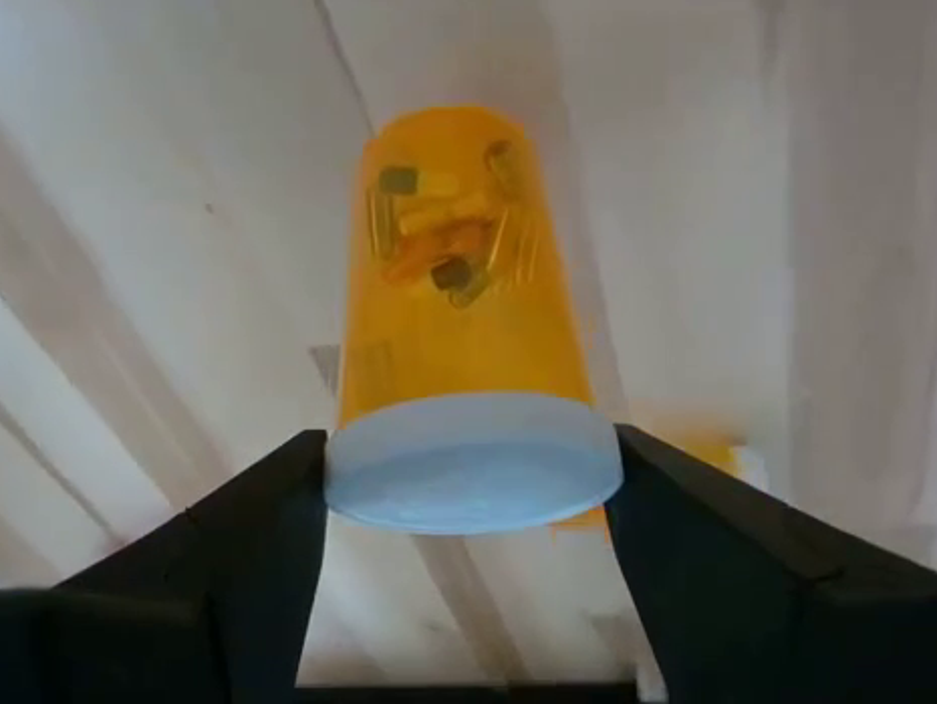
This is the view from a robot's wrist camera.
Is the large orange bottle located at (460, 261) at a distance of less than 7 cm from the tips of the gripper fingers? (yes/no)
Yes.

